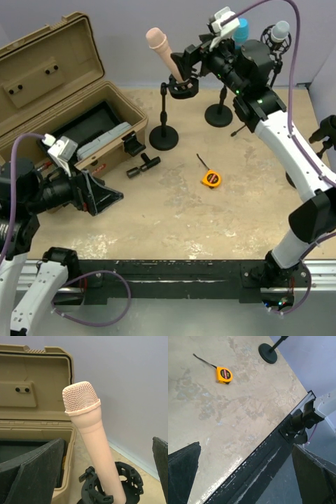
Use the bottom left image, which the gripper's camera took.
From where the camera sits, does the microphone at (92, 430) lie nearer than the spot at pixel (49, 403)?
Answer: Yep
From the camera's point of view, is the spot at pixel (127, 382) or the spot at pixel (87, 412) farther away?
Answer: The spot at pixel (127, 382)
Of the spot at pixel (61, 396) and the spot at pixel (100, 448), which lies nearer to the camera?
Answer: The spot at pixel (100, 448)
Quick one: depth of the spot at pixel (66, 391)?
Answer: About 7.6 in
